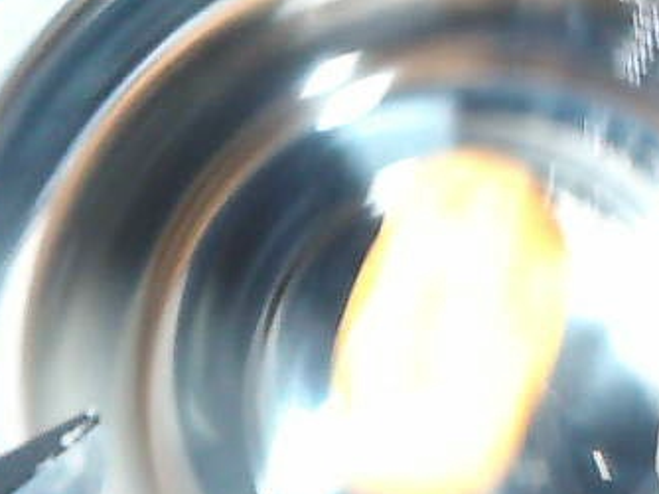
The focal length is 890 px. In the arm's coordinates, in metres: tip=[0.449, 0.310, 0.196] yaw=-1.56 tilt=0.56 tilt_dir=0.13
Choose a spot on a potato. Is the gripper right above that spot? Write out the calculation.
Potato: at (446, 336)
Spot straight below the gripper: (422, 435)
Error right in the picture ≈ 0.005 m
Error up in the picture ≈ 0.026 m
Picture right, in the arm's axes = (cos(yaw), sin(yaw)) = (cos(-1.56), sin(-1.56)) = (0.011, -1.000)
Picture up, in the arm's axes = (-sin(yaw), cos(yaw)) = (1.000, 0.011)
Move = error right · picture right + error up · picture up = 0.005 · (0.011, -1.000) + 0.026 · (1.000, 0.011) = (0.026, -0.005) m
New position = tip + move = (0.449, 0.310) + (0.026, -0.005) = (0.475, 0.305) m
Distance to move = √(0.026² + (-0.005)²) = 0.026 m
Lined up (within 0.02 m)? 0.026 ≥ 0.02, so no
